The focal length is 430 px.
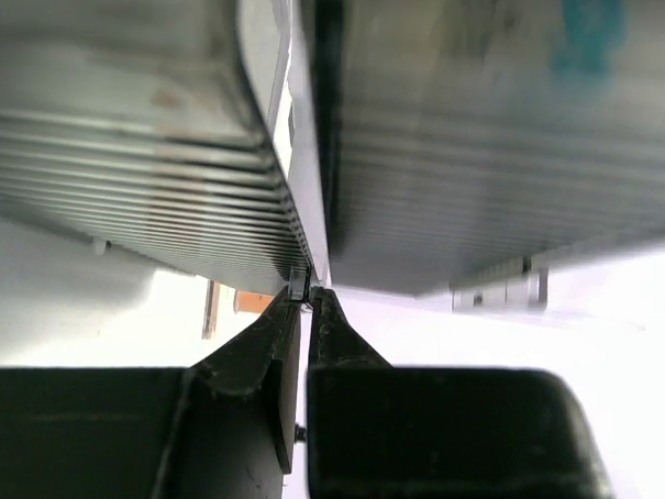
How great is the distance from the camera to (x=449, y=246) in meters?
0.12

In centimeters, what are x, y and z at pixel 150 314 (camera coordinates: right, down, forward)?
(-11.2, 4.0, 26.2)

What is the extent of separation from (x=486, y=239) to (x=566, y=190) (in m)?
0.04

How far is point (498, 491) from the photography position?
2.9cm

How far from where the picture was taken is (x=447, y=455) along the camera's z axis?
3.0 cm

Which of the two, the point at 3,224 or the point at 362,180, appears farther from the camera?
the point at 3,224

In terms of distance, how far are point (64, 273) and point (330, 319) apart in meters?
0.13

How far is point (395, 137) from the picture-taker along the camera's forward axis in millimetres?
66

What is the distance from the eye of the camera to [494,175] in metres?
0.07

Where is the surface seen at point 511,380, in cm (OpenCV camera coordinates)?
(1.4, 1.0, 3.4)

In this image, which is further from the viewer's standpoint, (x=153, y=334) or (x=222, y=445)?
(x=153, y=334)

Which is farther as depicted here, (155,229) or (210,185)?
(155,229)

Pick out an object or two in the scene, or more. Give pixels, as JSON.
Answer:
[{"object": "drawer", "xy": [300, 280]}]

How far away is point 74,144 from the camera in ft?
0.24

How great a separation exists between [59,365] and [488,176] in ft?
0.63

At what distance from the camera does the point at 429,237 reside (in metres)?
0.12

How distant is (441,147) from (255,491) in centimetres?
6.0

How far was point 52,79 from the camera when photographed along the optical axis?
0.177 feet
